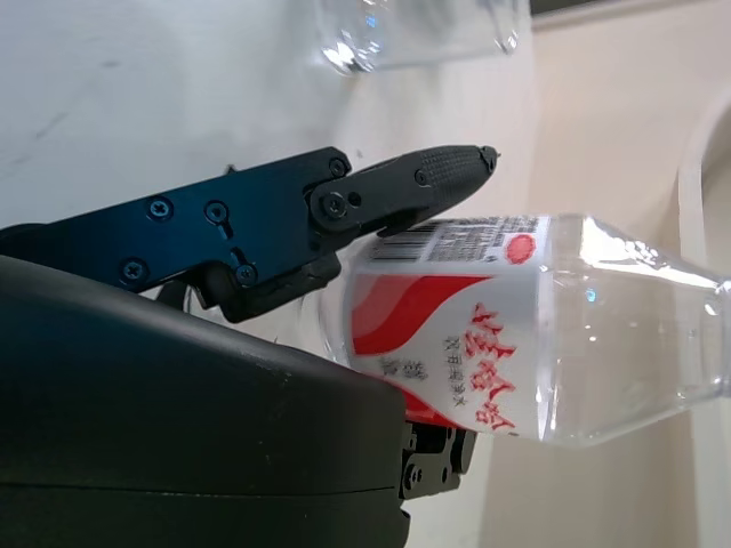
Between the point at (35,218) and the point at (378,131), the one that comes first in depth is the point at (35,218).
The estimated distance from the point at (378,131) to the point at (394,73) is 0.049 meters.
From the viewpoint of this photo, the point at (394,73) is 0.295 meters away.
